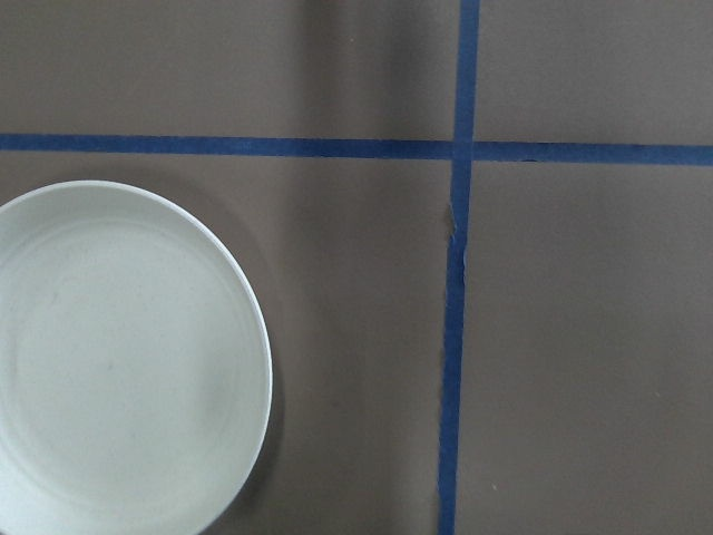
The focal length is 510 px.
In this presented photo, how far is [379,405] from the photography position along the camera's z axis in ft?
0.923

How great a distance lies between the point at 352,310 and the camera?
283 millimetres

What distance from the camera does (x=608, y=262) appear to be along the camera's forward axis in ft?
0.871

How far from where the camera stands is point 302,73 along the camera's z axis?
11.17 inches

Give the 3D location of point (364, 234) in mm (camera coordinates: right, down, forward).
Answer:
(4, -17, 281)

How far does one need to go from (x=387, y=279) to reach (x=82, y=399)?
0.191 meters

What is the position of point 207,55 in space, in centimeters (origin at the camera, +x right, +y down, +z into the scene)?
(-8.5, -11.9, 29.1)

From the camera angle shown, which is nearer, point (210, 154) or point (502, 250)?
point (502, 250)

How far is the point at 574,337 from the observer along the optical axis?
0.268 metres

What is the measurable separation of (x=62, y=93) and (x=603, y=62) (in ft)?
0.992

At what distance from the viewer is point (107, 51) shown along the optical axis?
299 mm

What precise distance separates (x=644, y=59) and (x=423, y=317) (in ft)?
0.569

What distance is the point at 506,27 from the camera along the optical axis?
10.62 inches

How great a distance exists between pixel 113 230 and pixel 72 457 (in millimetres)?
136

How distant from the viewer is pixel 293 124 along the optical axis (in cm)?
28.5

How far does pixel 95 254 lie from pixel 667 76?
322 mm

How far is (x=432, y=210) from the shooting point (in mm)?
276

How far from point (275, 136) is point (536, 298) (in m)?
0.166

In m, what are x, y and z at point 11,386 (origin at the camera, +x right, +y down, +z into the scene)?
(-0.204, 0.071, 0.302)

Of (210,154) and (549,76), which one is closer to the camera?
(549,76)
